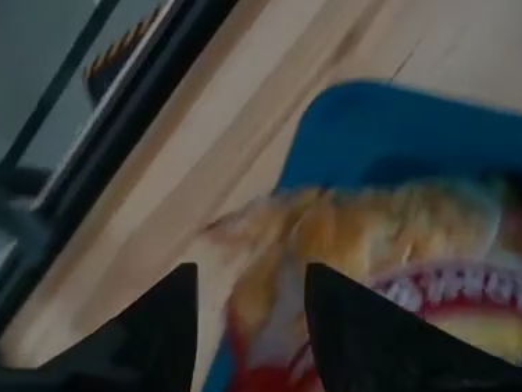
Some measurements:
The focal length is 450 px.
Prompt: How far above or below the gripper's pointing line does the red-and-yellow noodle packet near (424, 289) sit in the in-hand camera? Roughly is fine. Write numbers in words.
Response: Down by seven millimetres

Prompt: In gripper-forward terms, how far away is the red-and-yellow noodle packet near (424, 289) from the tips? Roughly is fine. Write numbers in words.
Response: Twelve millimetres

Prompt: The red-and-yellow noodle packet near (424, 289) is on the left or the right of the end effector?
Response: Right

